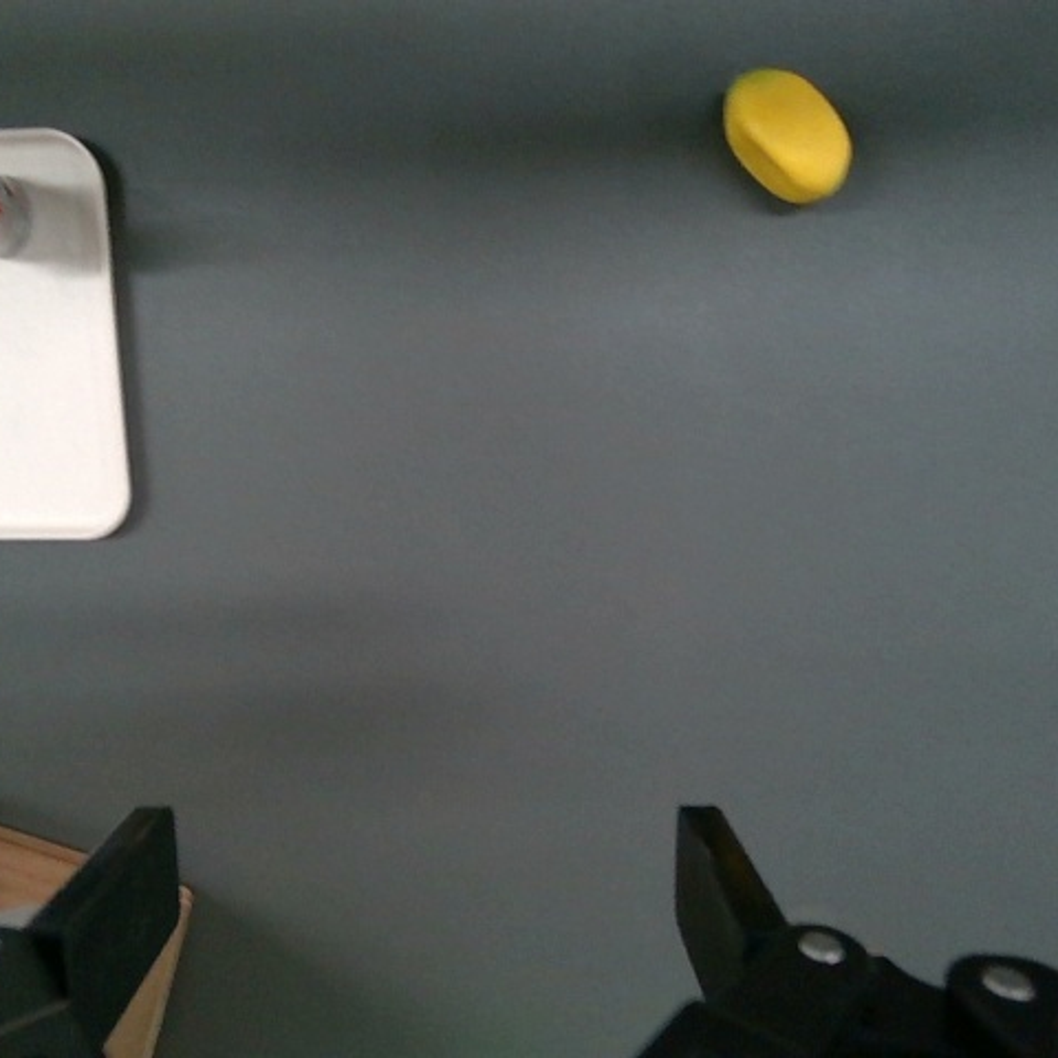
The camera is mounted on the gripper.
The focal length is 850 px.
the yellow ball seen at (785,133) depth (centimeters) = 47.9
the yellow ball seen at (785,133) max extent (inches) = 3.4
